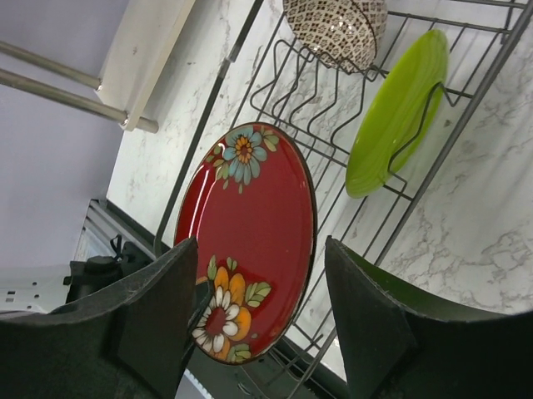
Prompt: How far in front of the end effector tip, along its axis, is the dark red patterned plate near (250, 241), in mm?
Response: The remaining forward travel before the fingers are even with the dark red patterned plate near (250, 241) is 41 mm.

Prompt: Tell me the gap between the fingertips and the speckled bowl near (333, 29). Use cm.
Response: Right now, the speckled bowl near (333, 29) is 25.6 cm from the gripper tips.

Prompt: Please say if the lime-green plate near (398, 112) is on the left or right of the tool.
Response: From the hand's current position, the lime-green plate near (398, 112) is to the right.

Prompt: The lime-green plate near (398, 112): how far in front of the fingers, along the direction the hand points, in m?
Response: The remaining forward travel before the fingers are even with the lime-green plate near (398, 112) is 0.120 m.

